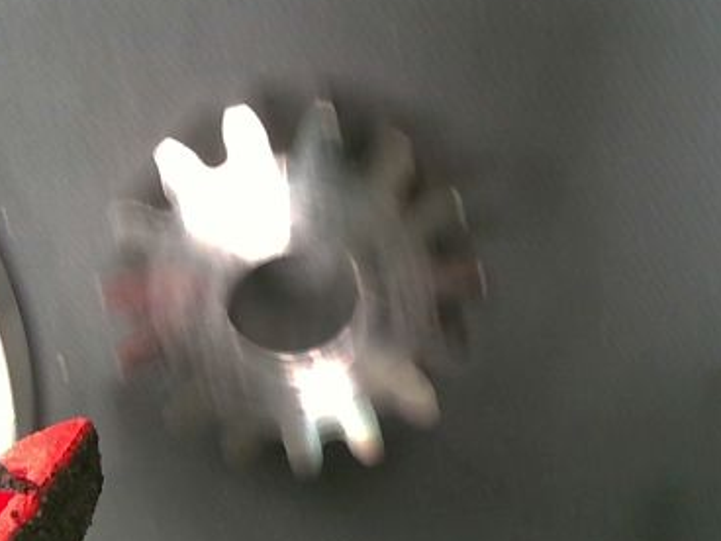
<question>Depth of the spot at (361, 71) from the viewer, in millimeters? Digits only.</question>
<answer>99</answer>
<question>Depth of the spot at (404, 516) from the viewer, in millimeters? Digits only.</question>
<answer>123</answer>
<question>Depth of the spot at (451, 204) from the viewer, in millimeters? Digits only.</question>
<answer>105</answer>
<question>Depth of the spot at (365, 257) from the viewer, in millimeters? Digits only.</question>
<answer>100</answer>
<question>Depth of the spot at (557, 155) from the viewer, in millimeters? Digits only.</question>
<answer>105</answer>
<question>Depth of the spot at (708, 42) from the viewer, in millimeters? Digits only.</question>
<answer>101</answer>
